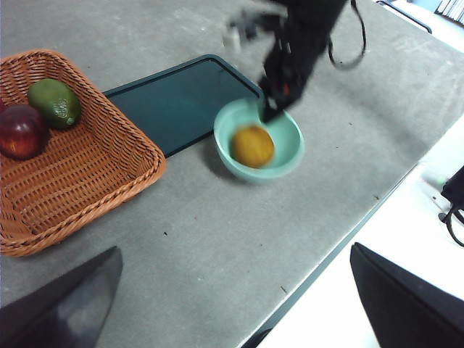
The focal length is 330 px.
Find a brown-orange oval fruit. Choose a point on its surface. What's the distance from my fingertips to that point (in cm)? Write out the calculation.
Where the fingertips would meet: pixel (240, 253), depth ~ 12.3 cm
Brown-orange oval fruit: pixel (252, 146), depth ~ 45.7 cm
Forward = object depth - fingertip depth = 45.7 - 12.3 = 33.4 cm
Right of the fingertips ~ 2.0 cm
Down from the fingertips ~ -6.9 cm
Straight-line distance = sqrt(forward**2 + right**2 + down**2) = sqrt(33.4**2 + 2.0**2 + (-6.9)**2) = 34.2 cm
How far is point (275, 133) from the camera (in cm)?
49.2
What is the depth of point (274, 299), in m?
0.384
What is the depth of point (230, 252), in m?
0.409
